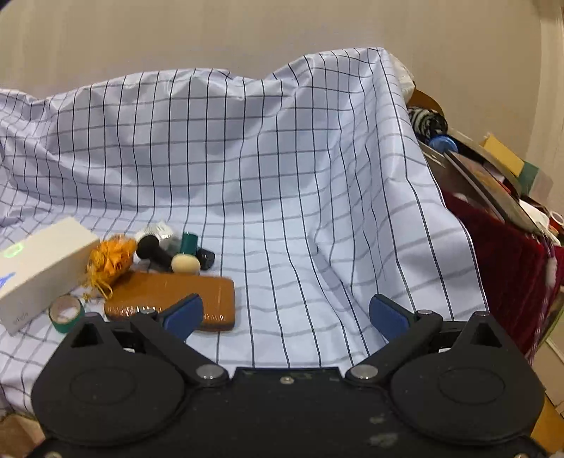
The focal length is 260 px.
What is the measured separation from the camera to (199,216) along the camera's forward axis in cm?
46.0

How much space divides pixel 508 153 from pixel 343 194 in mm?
319

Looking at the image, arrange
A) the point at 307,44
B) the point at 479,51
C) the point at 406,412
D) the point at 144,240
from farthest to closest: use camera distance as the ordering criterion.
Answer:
the point at 479,51, the point at 307,44, the point at 144,240, the point at 406,412

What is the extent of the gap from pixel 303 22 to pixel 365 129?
28.0cm

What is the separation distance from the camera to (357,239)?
34.7 cm

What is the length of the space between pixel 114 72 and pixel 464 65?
2.880 ft

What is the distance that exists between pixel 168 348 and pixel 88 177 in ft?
1.557

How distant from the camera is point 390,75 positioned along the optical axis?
0.401 metres

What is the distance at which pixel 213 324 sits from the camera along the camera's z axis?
0.251 m

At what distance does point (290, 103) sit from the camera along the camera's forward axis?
1.397ft

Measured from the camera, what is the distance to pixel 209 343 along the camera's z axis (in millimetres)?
236

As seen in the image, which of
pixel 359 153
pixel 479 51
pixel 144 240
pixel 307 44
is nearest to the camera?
pixel 144 240

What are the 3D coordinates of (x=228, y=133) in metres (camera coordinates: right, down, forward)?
(-0.109, -0.176, 0.440)

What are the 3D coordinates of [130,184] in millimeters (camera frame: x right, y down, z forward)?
(-298, -90, 424)

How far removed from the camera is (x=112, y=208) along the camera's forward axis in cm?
42.1

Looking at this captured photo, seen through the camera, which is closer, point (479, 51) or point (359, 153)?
point (359, 153)

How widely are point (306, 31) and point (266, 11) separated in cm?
9.3

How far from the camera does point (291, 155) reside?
1.496 ft

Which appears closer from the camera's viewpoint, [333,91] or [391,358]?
[391,358]

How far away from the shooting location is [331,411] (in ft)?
0.149

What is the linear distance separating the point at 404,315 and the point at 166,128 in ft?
1.516

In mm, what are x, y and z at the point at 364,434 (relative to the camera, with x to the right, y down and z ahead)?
(15, 39, 38)

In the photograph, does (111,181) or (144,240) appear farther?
(111,181)
